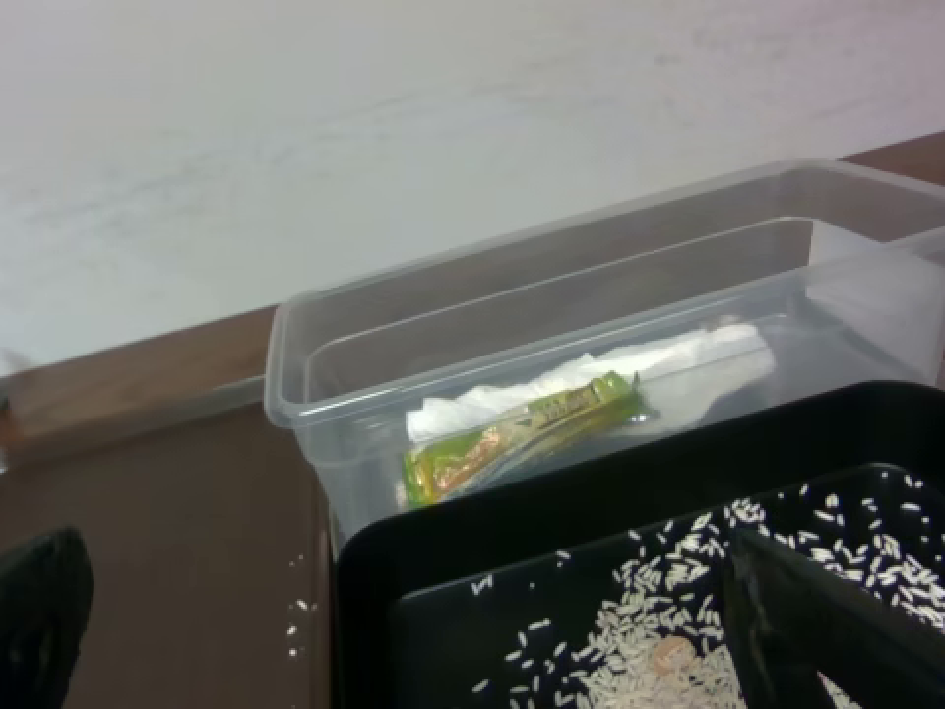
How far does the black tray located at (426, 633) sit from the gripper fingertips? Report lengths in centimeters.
20.3 cm

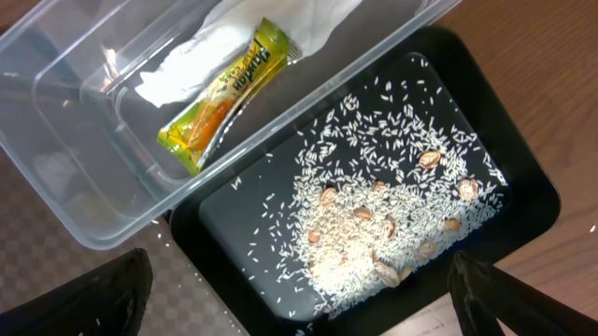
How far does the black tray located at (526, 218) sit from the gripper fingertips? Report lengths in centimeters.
25.9 cm

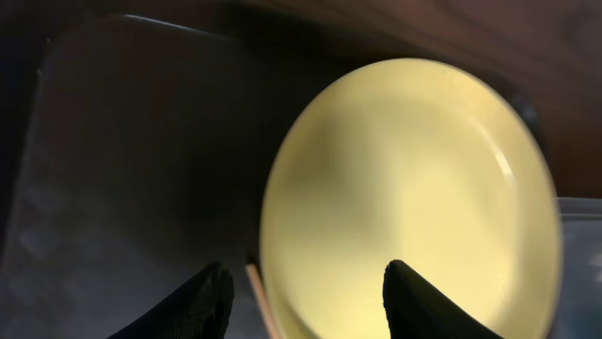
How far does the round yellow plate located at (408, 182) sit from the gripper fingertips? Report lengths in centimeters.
11.0 cm

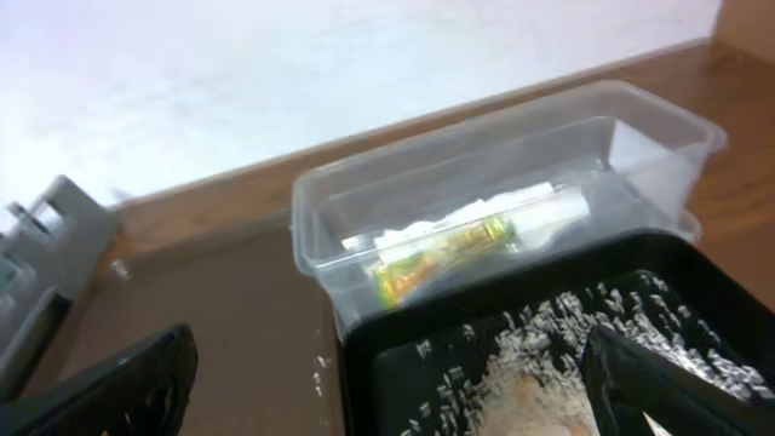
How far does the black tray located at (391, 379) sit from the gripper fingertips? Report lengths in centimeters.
23.0 cm

